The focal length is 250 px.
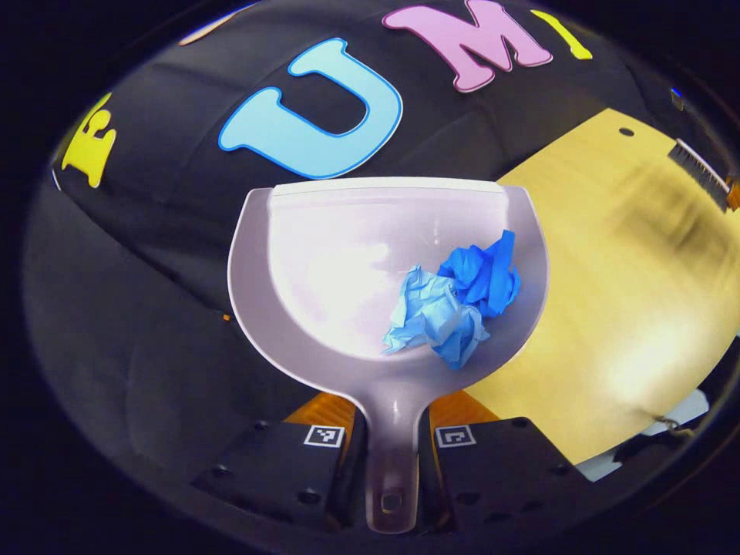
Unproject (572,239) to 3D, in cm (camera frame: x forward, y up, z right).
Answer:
(25.7, 6.3, 28.2)

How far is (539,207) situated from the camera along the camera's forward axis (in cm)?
30.0

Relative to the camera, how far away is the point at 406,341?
141 mm

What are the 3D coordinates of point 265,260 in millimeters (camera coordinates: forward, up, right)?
(156, 13, -71)

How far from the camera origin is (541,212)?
29.7 cm

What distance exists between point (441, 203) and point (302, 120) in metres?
0.327

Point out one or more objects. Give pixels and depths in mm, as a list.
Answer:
- pale translucent dustpan (329,262): 156 mm

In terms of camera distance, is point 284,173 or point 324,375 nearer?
point 324,375

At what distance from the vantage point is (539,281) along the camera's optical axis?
0.387 feet

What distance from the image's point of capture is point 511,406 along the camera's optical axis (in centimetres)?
29.8

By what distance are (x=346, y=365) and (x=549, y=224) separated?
0.346 metres

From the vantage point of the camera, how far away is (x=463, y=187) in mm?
141

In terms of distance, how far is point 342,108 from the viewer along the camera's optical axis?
31.2cm

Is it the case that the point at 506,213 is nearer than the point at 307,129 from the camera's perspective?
Yes

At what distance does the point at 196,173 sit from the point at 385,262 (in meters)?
0.440

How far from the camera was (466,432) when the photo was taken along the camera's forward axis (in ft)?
0.216

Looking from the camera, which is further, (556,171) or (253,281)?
(556,171)

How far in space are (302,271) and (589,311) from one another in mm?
372
